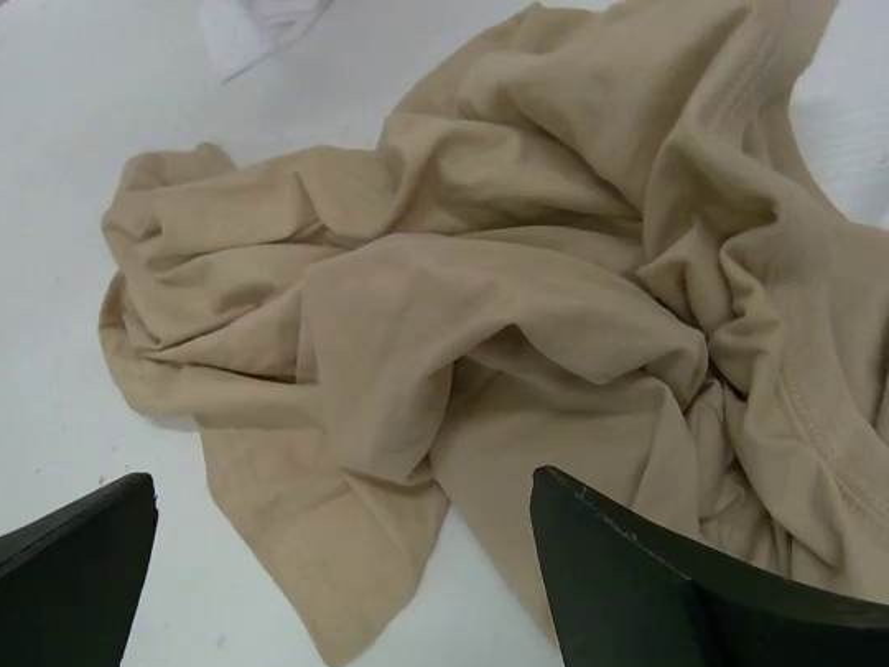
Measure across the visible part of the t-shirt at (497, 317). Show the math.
True size: about 26.9 cm
Opposite edges: (466, 44), (533, 620)
Apparent size = sqrt((533 - 466)^2 + (620 - 44)^2) = 580 px
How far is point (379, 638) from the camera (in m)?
0.303
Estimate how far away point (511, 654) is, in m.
0.272
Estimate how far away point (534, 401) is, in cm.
23.9
